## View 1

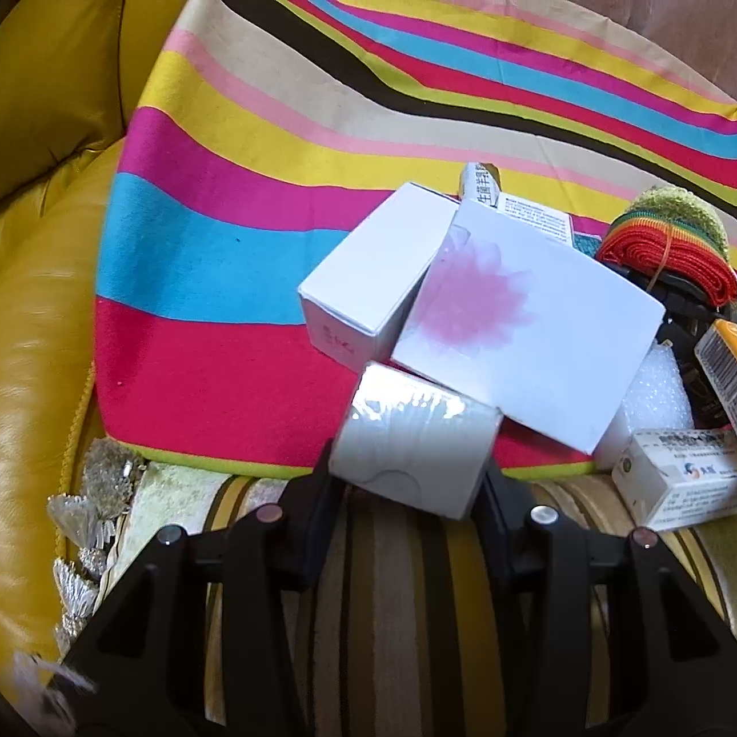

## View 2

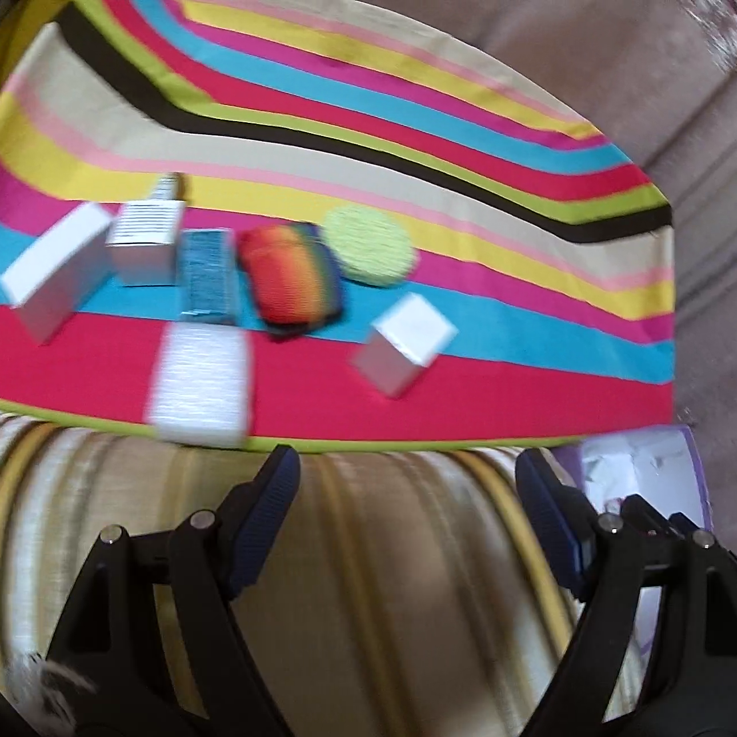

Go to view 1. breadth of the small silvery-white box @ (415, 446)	3.9 cm
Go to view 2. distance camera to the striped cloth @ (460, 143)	47.0 cm
